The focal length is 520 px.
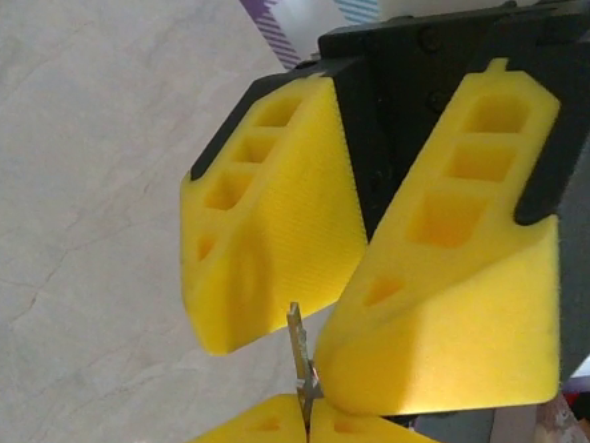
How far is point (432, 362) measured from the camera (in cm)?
7.5

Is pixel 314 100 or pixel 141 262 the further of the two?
pixel 141 262

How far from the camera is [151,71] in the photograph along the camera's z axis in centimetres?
51.0

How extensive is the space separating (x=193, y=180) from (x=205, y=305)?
34 mm

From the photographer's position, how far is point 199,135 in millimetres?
530

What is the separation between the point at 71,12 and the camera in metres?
0.462

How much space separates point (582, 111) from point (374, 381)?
52 millimetres

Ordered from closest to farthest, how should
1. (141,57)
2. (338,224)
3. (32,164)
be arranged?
(338,224) < (32,164) < (141,57)

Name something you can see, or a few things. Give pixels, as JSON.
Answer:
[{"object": "key", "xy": [300, 342]}]

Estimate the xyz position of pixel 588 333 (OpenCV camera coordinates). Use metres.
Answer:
(0.050, 0.019, 0.087)

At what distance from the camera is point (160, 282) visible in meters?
0.442

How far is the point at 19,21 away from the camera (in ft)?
1.380

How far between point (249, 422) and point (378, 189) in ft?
0.261

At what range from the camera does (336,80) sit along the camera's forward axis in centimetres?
12.3

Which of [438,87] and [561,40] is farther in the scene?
[438,87]

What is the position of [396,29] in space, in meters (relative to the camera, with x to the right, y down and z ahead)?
(0.025, -0.047, 0.127)

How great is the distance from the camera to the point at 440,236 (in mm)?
84

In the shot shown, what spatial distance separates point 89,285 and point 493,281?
1.220 feet
